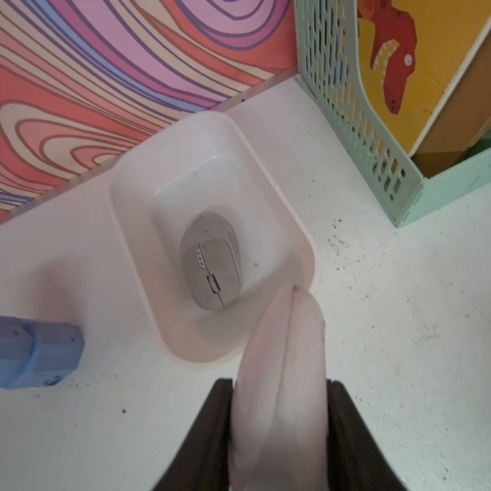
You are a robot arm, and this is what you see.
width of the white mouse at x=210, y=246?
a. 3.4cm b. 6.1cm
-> b
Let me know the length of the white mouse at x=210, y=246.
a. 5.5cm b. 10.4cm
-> b
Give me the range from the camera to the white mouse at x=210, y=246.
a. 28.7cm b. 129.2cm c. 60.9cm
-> a
